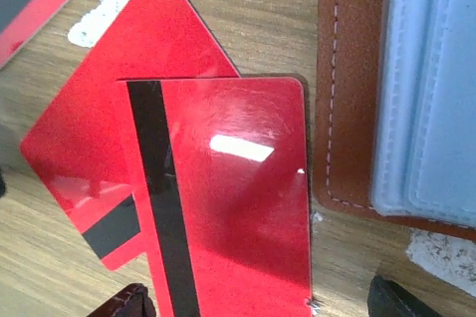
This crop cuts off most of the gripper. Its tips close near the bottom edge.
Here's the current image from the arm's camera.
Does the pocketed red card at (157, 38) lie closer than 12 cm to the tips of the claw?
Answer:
Yes.
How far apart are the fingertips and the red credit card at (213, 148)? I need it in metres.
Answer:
That's about 0.04 m.
